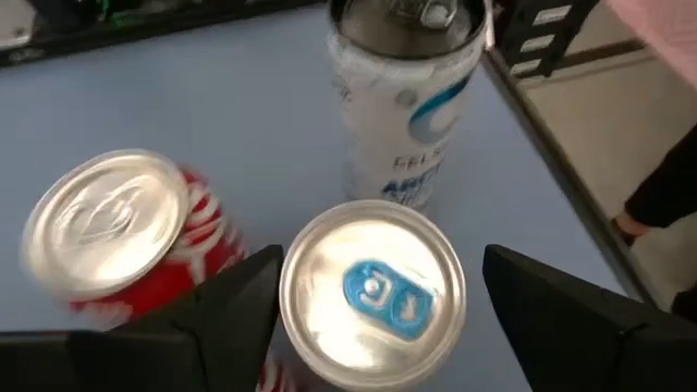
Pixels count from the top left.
Operator: Which edge of the image, left or right, should be trimmed inward to remove the red Coca-Cola can seen at column 132, row 235 while keeping the white can seen at column 403, row 97?
a. left
b. right
Robot: a
Operator: With y measured upward from the image's bottom edge, is the y of the red Coca-Cola can seen at column 132, row 235 greater than the y of the white can seen at column 403, row 97?
a. no
b. yes
Robot: a
Operator: With pixel x growing to the right, is the x of the white can seen at column 403, row 97 minus the x of the red Coca-Cola can seen at column 132, row 235 positive or negative?
a. negative
b. positive
Robot: b
